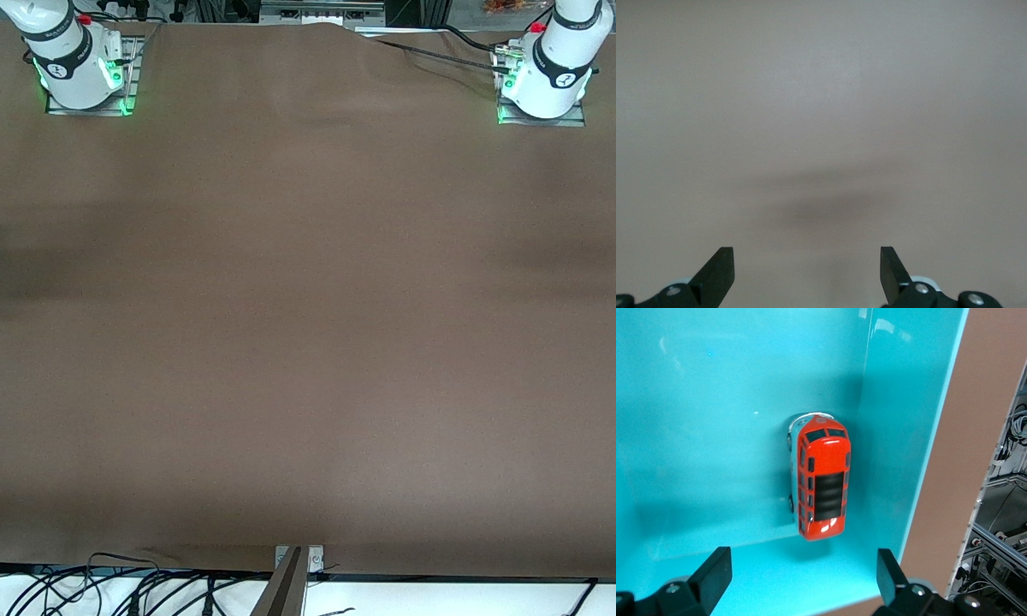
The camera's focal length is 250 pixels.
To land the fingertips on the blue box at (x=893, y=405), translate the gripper 2.9 inches to the right, 4.1 inches up and 2.6 inches forward.
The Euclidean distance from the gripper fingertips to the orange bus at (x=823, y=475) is 3.0 inches.
